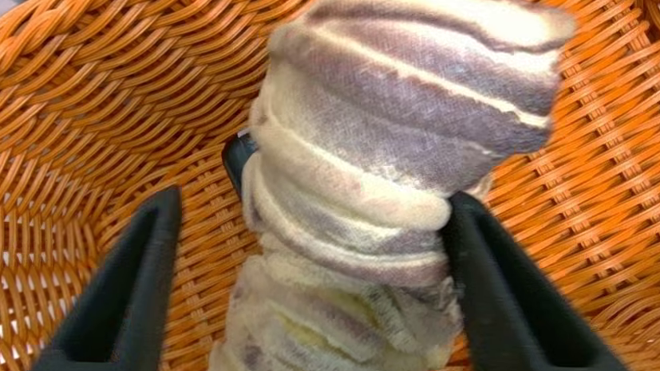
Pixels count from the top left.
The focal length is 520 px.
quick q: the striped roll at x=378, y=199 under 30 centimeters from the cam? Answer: Yep
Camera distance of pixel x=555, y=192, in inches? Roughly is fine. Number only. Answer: 8
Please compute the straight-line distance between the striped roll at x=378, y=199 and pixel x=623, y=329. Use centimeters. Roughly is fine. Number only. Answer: 11
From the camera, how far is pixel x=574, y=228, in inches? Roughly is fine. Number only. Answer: 8
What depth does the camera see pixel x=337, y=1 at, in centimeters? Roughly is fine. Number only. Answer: 11
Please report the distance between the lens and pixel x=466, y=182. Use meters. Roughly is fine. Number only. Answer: 0.12
